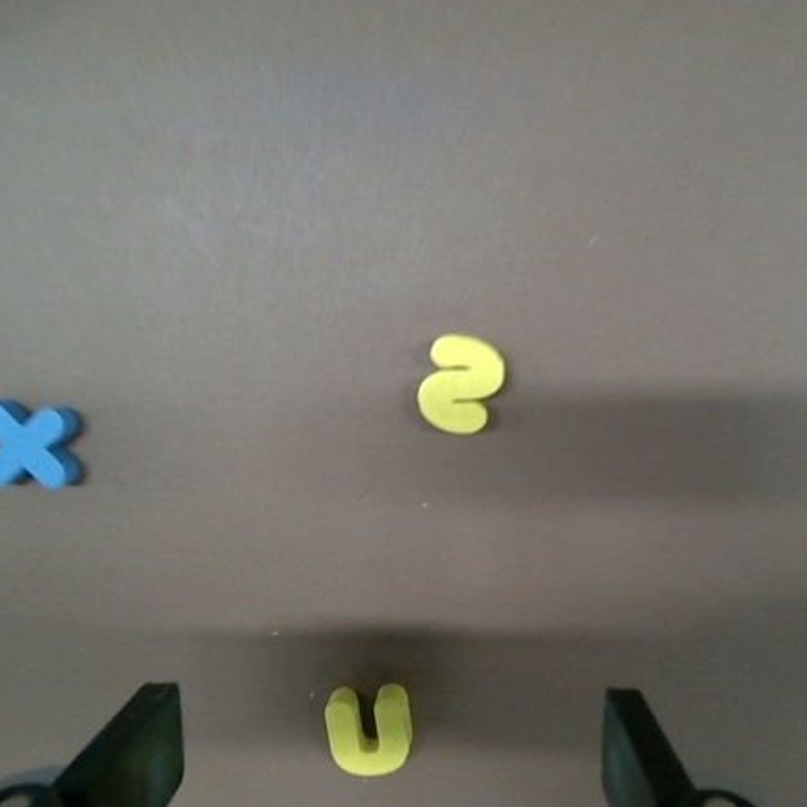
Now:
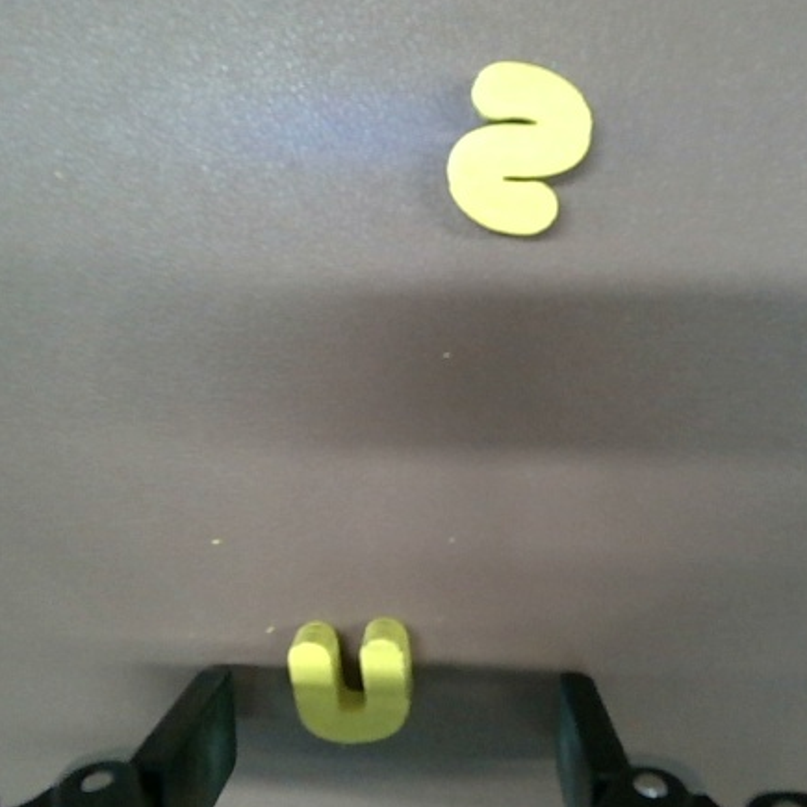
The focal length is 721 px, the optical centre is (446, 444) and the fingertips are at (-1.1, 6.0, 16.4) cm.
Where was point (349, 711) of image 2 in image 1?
[367, 752]
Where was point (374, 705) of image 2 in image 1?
[385, 746]
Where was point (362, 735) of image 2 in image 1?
[377, 769]
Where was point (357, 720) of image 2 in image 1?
[373, 758]
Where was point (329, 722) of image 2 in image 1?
[352, 759]
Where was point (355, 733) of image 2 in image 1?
[372, 768]
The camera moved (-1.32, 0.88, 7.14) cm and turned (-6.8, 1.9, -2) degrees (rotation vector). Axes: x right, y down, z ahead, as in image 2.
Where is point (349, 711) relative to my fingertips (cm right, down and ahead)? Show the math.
Match in image 1: (367, 752)
Lens distortion: small
Corrected for the turn = (367, 752) rotated by (6.8, -1.9, 2) degrees = (338, 653)
Parallax in y = 653 − 711 = -58 px
Pixels from centre = 653 − 444 = 209 px
Depth = (focal length × move down − pixels from centre × move ahead) / parallax = (721 × 0.88 − 209 × 7.14) / (-58) = (634.48 − 1492.26) / (-58) = -857.78 / (-58) = 14.8 cm
Right of the camera = (x − centre x) × depth / focal length = (349 − 446) × 14.8 / 721 = -2.0 cm
Down from the camera = (y − centre y) × depth / focal length = (711 − 444) × 14.8 / 721 = 5.5 cm
Offset = (right, down, depth) − fingertips = (-2.0, 5.5, 14.8) − (-1.1, 6.0, 16.4) = (-0.9, -0.5, -1.6) cm
Is that point where the fingertips would close? yes
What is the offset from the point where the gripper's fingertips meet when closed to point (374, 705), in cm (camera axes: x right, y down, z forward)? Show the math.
Match in image 1: (385, 746)
Lens distortion: small
Corrected for the turn = (385, 746) rotated by (6.8, -1.9, 2) degrees = (355, 648)
Parallax in y = 648 − 705 = -57 px
Pixels from centre = 648 − 444 = 204 px
Depth = (focal length × move down − pixels from centre × move ahead) / parallax = (721 × 0.88 − 204 × 7.14) / (-57) = (634.48 − 1456.56) / (-57) = -822.08 / (-57) = 14.4 cm
Right of the camera = (x − centre x) × depth / focal length = (374 − 446) × 14.4 / 721 = -1.4 cm
Down from the camera = (y − centre y) × depth / focal length = (705 − 444) × 14.4 / 721 = 5.2 cm
Offset = (right, down, depth) − fingertips = (-1.4, 5.2, 14.4) − (-1.1, 6.0, 16.4) = (-0.3, -0.8, -2.0) cm
Is that point where the fingertips would close? yes
